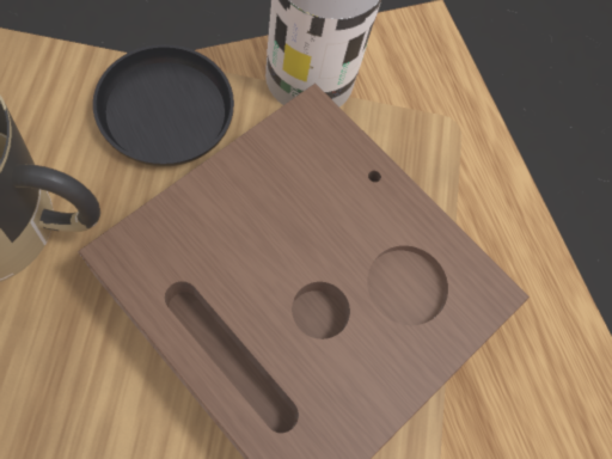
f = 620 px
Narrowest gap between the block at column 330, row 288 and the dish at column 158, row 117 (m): 0.016 m
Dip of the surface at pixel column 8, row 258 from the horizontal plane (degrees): 86°
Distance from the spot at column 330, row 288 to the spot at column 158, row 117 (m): 0.147 m
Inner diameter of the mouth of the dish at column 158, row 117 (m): 0.075 m
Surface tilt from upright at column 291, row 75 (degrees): 0°
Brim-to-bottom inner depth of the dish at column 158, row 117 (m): 0.010 m
